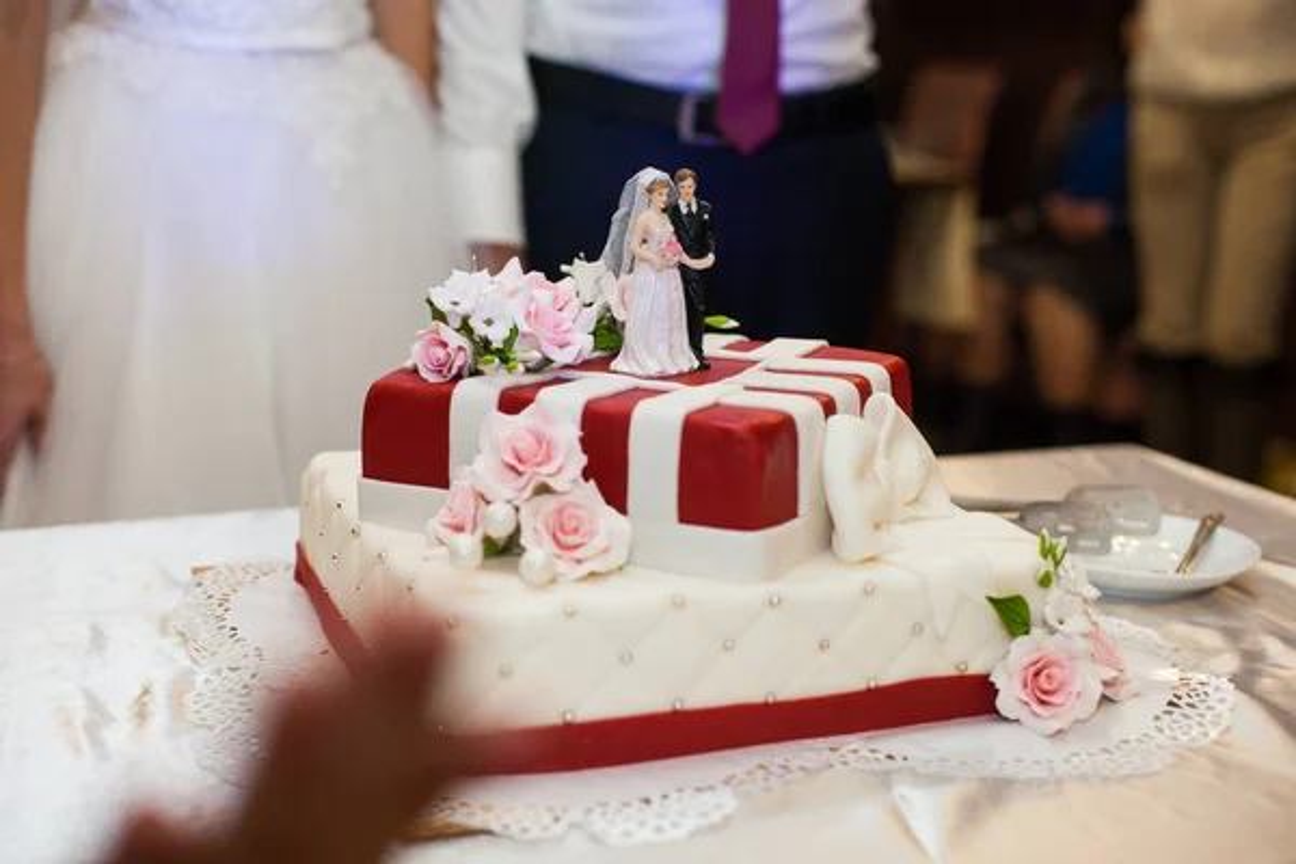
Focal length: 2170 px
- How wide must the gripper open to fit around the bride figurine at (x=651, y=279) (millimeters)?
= 52
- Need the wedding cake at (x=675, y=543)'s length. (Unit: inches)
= 17
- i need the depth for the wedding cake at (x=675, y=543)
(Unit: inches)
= 46
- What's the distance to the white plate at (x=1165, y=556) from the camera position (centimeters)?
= 148
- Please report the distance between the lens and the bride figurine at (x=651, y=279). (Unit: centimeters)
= 125
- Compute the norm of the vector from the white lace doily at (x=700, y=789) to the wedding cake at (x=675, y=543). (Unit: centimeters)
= 14
